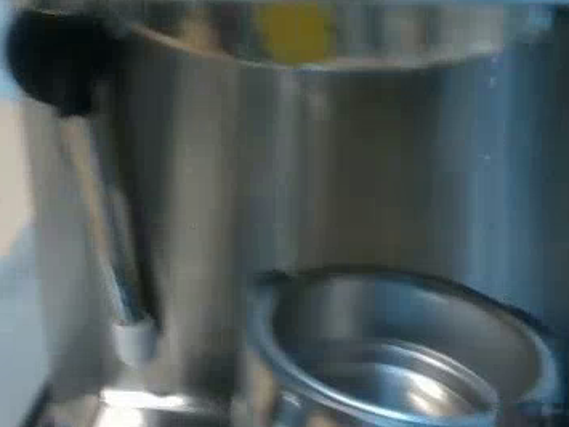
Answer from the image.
At what distance from the camera does the point at [263, 275] appear?
0.307 meters
Compared to the point at [457, 28], how much farther from the lens is the point at [50, 260]?
0.145 meters
distance camera the point at [77, 289]
0.321 meters
